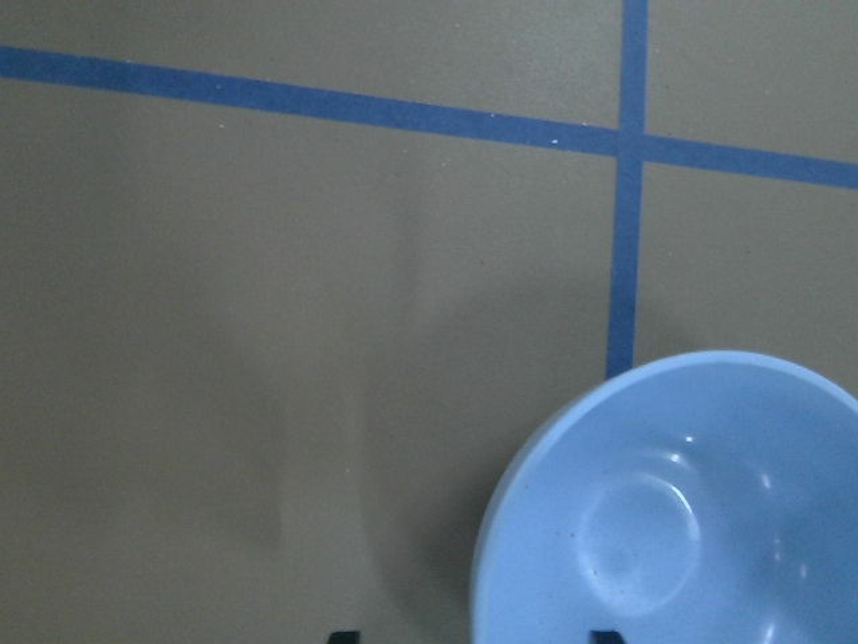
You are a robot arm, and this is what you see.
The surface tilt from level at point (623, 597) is 4 deg.
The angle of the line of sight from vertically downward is 10 deg.
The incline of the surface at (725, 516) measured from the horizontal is 24 deg.
